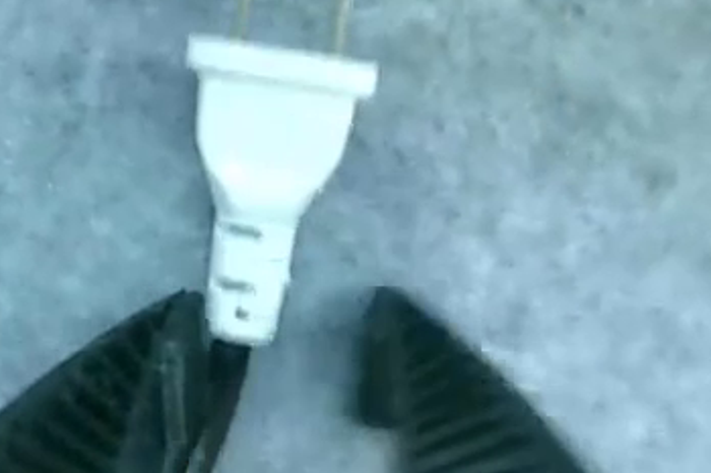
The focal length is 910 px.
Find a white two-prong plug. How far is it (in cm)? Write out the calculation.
Location: (275, 116)
Opposite edges: (200, 147), (348, 136)
Apparent size = √((348 − 200)² + (147 − 136)²) = 148 px
True size ≈ 1.9 cm
Depth = focal length × true size / apparent size = 910 × 1.9 / 148 = 11.7 cm
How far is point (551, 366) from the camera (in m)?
0.126
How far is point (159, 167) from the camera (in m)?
0.128
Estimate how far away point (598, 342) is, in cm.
12.6
